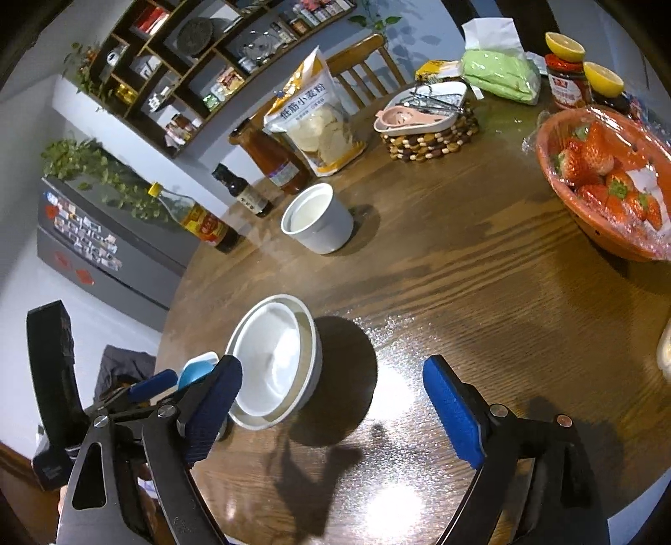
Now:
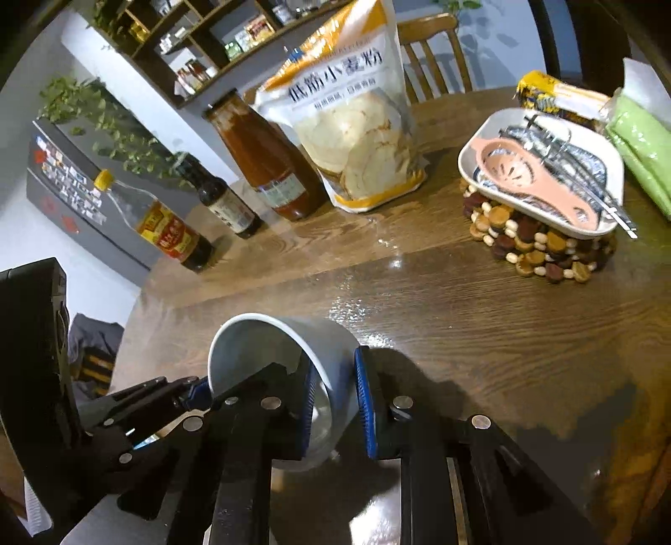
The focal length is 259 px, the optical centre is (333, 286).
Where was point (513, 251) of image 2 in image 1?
[412, 154]
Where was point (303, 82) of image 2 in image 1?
[288, 108]
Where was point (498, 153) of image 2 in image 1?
[394, 115]
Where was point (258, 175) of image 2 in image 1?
[269, 166]
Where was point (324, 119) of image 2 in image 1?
[302, 124]
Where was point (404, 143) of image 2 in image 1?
[346, 127]
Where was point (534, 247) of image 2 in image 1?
[420, 146]
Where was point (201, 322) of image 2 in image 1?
[240, 272]
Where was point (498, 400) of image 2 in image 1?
[422, 208]
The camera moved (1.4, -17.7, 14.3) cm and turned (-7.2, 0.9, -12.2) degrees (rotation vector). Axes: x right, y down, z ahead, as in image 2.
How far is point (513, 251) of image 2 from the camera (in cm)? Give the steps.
Same point in image 1: (412, 154)
Lens distortion: too large to triangulate
Depth: about 16.4 cm
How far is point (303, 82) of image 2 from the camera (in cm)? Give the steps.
Same point in image 1: (288, 108)
Lens distortion: too large to triangulate
Depth: about 17.6 cm
